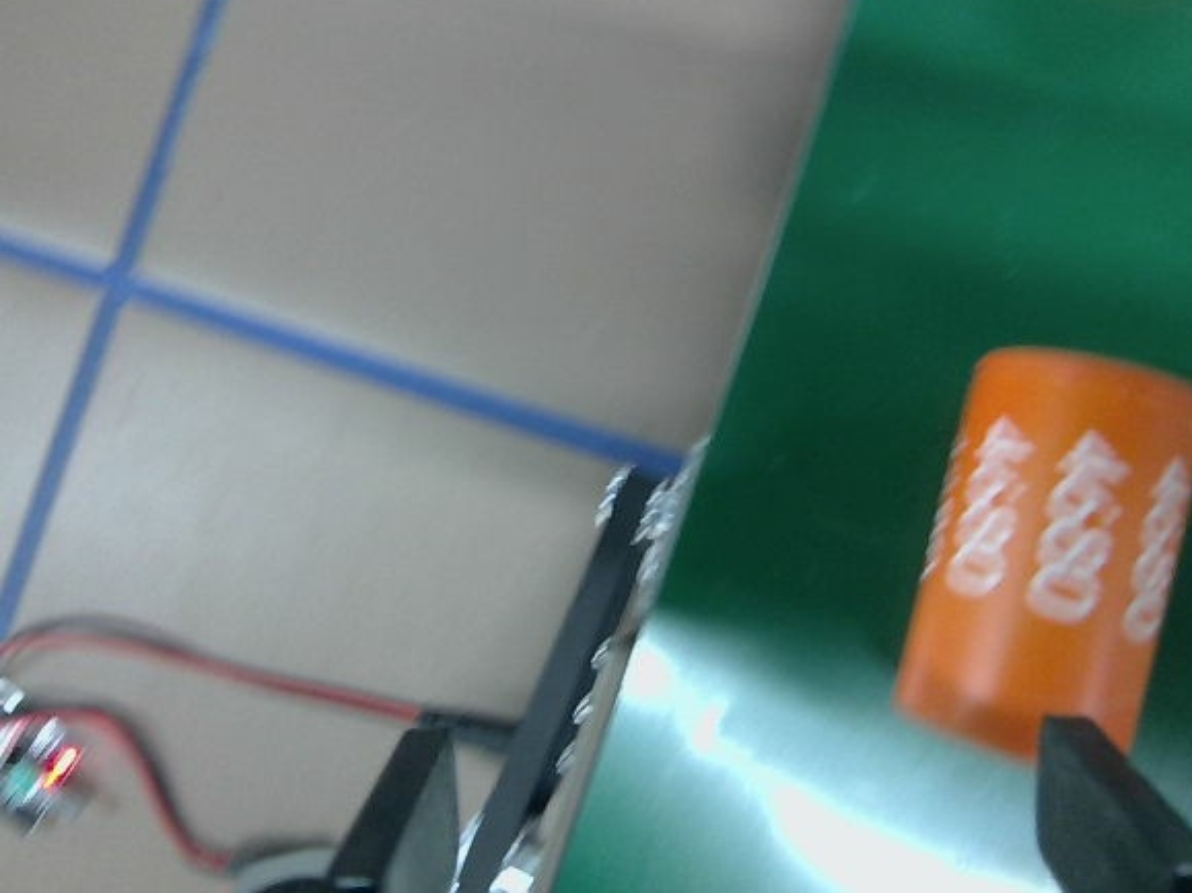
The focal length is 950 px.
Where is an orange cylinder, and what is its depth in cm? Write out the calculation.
Location: (1073, 472)
Edge pixels: (1005, 750), (1099, 359)
Size in pixels = sqrt((1099 - 1005)^2 + (750 - 359)^2) = 402 px
Real size: about 8.0 cm
Distance = focal length * real size / size in pixels = 950 * 8.0 / 402 = 18.9 cm
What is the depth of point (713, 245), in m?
0.32
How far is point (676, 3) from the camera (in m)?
0.33
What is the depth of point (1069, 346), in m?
0.22
